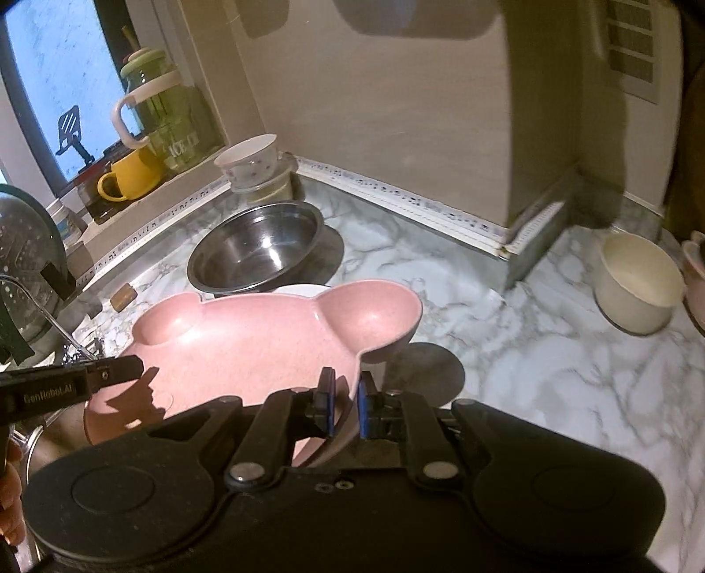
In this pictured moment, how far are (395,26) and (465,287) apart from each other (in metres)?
0.28

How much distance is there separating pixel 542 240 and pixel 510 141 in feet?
0.50

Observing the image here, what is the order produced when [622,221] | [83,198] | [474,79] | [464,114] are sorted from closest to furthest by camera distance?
1. [474,79]
2. [464,114]
3. [622,221]
4. [83,198]

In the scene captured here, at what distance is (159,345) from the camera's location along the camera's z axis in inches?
8.63

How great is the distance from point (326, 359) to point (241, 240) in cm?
35.4

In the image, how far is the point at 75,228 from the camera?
46.2 centimetres

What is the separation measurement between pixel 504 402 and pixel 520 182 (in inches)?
7.99

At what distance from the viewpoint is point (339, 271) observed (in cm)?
41.5

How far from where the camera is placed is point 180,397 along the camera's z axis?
190mm

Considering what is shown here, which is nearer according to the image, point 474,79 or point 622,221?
point 474,79

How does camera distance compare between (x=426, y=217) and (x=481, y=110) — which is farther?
(x=426, y=217)

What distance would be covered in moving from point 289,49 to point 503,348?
0.46 m

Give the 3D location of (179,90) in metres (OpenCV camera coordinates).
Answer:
(-0.297, -0.372, 0.443)

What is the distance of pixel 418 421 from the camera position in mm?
79

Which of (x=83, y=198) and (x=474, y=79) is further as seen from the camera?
(x=83, y=198)

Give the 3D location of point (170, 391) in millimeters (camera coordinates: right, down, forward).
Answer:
(-118, 63, 193)

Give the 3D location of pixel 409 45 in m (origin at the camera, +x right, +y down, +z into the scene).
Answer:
(0.058, -0.231, 0.229)

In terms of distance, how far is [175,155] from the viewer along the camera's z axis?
19.29 inches

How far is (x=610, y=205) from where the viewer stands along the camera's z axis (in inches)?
13.81

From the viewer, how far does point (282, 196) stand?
0.54 metres

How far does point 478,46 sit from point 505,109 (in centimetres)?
5.7

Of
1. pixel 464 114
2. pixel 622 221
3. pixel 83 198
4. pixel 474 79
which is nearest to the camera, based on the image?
pixel 474 79

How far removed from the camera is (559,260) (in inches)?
13.58
